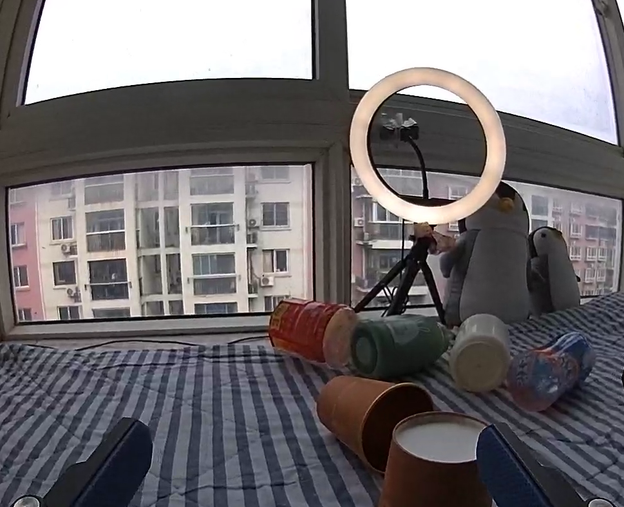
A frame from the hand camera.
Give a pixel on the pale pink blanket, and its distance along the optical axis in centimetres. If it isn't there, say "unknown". unknown
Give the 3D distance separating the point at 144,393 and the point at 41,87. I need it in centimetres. The vector from the point at 144,393 to the point at 41,87 has a length of 64.8 cm.
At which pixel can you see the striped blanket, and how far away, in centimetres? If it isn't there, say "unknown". 217,445, 31.2 cm
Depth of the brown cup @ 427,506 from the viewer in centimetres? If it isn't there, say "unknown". The brown cup @ 427,506 lies at roughly 14.1 cm from the camera.
